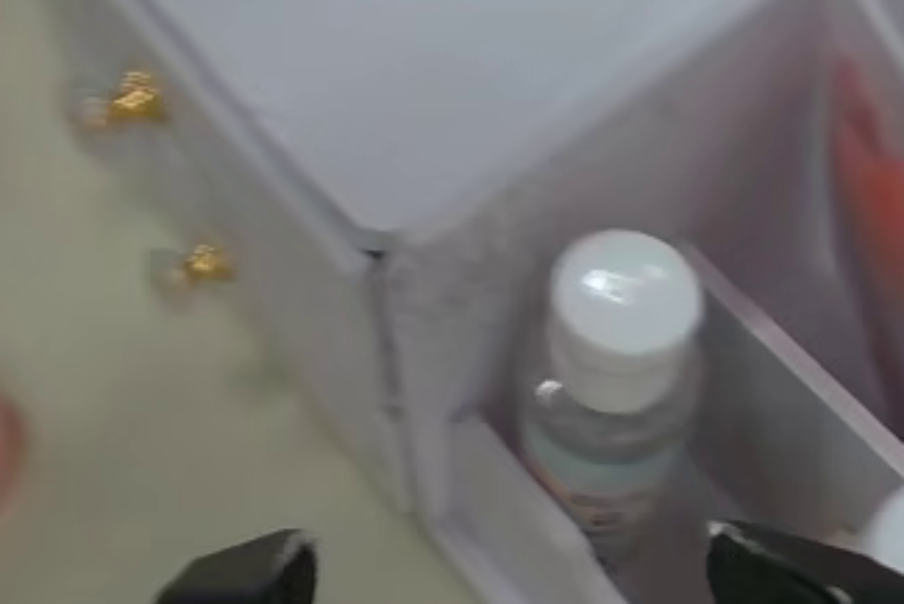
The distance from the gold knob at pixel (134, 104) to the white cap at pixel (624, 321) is 0.111 m.
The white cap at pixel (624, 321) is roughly 0.025 m across.
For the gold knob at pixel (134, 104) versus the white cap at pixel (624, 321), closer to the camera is the white cap.
